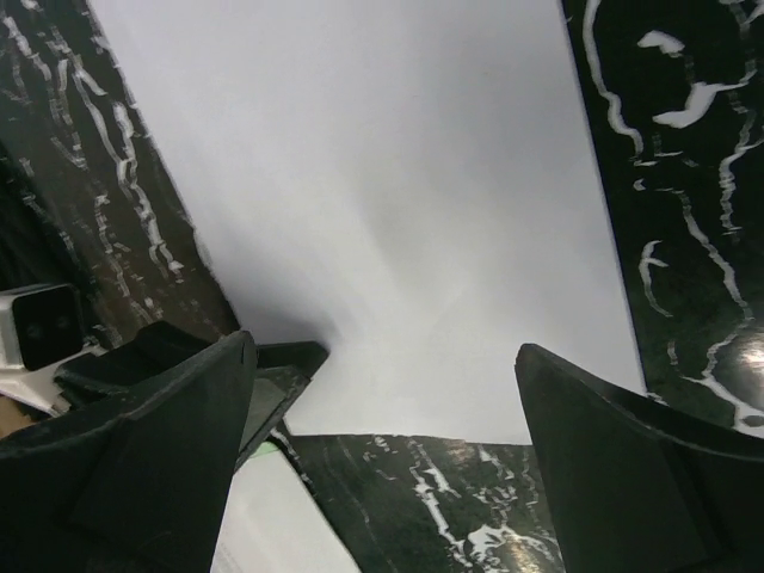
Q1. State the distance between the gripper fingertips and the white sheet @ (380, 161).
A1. 9.0 centimetres

